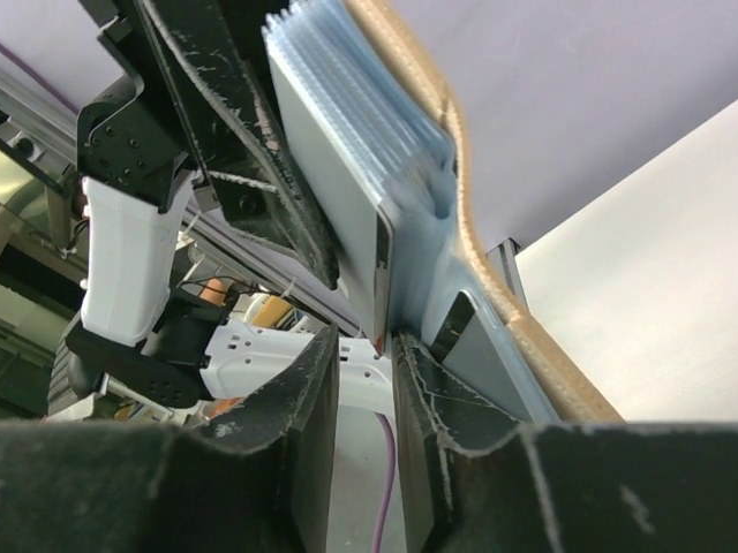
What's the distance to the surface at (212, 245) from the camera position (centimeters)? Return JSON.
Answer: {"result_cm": 72.0}
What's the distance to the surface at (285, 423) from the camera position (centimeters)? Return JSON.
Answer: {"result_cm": 7.7}
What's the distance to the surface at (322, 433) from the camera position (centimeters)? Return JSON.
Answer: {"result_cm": 8.8}
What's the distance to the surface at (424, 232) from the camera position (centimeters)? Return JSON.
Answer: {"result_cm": 9.2}
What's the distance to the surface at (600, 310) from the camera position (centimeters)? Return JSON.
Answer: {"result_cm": 51.6}
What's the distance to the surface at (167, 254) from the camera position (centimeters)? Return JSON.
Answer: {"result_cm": 38.1}
